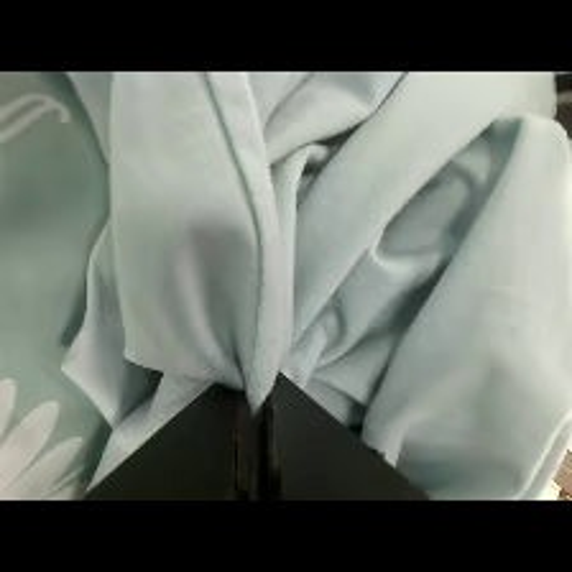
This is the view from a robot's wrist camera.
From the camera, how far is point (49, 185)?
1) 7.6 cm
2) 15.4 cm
2
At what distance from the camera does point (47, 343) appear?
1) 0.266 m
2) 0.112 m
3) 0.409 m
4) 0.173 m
4
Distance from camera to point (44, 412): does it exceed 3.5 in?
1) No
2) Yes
2
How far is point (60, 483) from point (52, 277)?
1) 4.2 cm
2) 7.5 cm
2
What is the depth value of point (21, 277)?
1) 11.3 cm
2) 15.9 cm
2
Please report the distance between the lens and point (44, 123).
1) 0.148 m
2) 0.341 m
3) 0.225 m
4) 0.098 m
1
